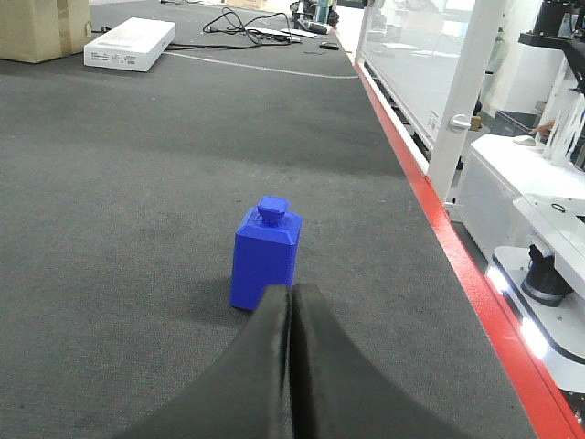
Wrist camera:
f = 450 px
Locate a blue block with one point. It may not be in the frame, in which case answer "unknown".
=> (266, 261)
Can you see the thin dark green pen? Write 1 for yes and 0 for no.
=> 0
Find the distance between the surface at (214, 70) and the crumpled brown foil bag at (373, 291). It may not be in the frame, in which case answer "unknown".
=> unknown
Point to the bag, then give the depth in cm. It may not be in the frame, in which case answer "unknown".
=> unknown
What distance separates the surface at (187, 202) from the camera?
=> 51.2 cm, roughly.
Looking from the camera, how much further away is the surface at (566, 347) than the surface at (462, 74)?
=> By about 42.7 cm.
